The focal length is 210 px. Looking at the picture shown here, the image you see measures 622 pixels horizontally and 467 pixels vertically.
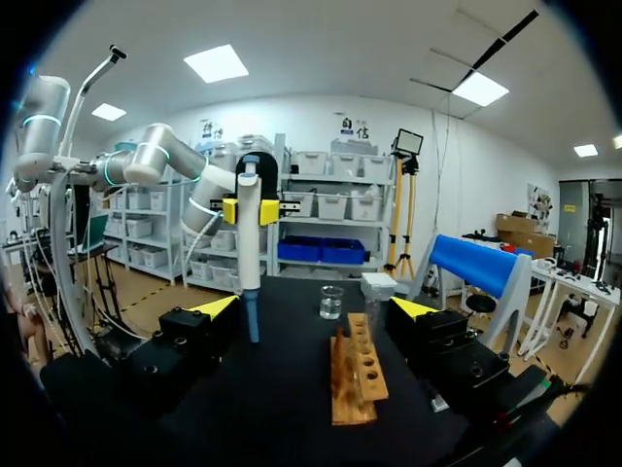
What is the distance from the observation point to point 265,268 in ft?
7.302

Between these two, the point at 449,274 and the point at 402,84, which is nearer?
the point at 402,84

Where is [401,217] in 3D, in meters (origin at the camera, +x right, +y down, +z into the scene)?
(1.083, -0.124, 2.408)

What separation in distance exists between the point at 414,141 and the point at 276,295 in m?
1.769

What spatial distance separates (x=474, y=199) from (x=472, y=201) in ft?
0.180

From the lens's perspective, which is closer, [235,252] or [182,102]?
[235,252]

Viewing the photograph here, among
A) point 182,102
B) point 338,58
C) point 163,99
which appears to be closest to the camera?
point 338,58

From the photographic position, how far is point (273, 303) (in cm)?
62.1

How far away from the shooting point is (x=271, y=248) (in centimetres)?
203.4

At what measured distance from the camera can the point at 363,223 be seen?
75.65 inches

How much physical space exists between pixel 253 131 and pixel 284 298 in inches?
97.16

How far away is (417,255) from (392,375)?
248.2 centimetres

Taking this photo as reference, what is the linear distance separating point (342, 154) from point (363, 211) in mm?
601

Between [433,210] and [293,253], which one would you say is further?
[433,210]

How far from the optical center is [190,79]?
1.700m

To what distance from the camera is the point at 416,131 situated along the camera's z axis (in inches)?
92.52

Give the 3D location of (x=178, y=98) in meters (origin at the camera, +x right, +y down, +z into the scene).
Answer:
(-2.040, -1.914, 2.091)

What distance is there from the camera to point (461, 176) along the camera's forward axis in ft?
7.770

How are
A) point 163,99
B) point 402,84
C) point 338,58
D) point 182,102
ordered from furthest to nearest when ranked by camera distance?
point 182,102 > point 163,99 > point 402,84 > point 338,58

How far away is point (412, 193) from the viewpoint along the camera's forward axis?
79.60 inches

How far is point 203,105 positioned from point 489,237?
14.160 ft

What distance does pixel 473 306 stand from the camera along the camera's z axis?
126.9cm

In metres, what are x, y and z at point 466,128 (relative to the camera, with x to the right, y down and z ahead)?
(2.386, -1.546, 2.289)
